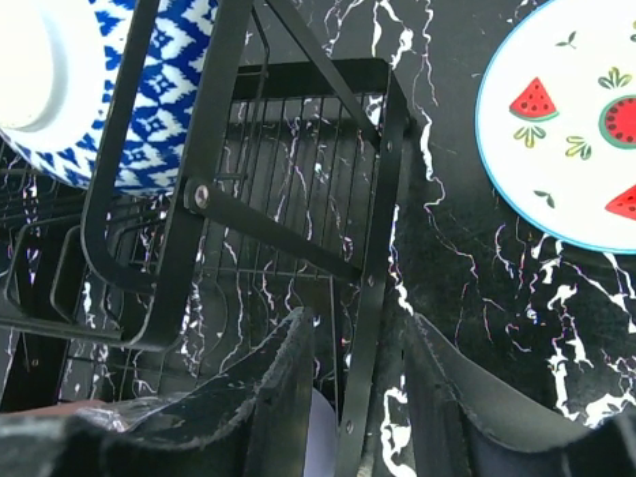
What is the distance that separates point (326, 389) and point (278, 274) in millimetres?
101

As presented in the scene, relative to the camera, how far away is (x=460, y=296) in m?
0.378

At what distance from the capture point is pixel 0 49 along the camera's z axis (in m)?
0.194

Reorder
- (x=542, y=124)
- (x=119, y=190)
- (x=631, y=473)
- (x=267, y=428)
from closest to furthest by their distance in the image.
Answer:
1. (x=631, y=473)
2. (x=267, y=428)
3. (x=119, y=190)
4. (x=542, y=124)

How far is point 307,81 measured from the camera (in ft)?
1.478

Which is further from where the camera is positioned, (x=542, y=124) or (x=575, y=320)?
(x=542, y=124)

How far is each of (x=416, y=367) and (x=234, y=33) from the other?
0.485 feet

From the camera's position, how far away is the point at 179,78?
0.205m

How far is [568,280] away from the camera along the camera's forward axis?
1.153ft

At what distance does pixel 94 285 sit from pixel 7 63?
13.99 inches

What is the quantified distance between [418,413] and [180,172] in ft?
0.383

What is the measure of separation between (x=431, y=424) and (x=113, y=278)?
0.111 metres

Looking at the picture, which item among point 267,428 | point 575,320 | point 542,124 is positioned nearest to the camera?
point 267,428

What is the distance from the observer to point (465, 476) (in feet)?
0.201

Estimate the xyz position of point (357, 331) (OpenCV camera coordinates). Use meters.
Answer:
(0.027, 0.063, 0.356)

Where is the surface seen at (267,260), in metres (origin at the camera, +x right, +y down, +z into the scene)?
(-0.041, 0.019, 0.450)

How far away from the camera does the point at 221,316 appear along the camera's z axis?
45.4 centimetres

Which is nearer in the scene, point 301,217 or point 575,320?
point 575,320

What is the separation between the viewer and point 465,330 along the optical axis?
0.371 meters

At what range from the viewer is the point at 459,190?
1.309ft

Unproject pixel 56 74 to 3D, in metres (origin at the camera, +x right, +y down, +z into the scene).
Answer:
(-0.088, -0.055, 0.189)

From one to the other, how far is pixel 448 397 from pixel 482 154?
0.320m
